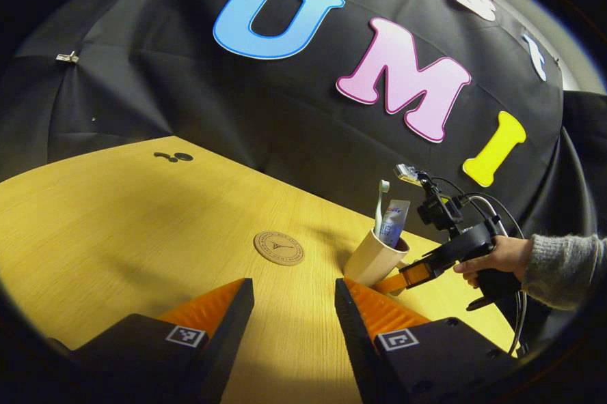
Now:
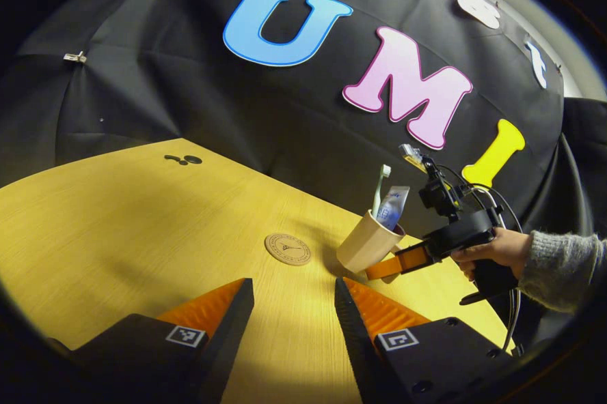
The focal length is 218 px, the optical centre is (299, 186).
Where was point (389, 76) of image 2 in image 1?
[384, 67]
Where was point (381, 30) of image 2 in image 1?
[375, 21]
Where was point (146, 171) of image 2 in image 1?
[137, 168]
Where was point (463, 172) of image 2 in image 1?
[464, 167]
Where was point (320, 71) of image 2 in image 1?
[312, 63]
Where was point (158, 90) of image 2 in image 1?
[149, 88]
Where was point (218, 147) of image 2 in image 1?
[210, 144]
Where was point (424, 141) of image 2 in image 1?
[423, 134]
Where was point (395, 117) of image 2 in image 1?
[392, 109]
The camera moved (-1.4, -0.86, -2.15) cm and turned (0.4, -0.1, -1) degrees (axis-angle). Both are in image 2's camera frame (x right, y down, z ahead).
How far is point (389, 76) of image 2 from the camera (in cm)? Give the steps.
In image 1: (384, 67)
Lens distortion: too large to triangulate
Estimated depth ≈ 49.4 cm
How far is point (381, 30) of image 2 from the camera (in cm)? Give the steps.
In image 1: (375, 21)
Lens distortion: too large to triangulate
Estimated depth ≈ 42.9 cm
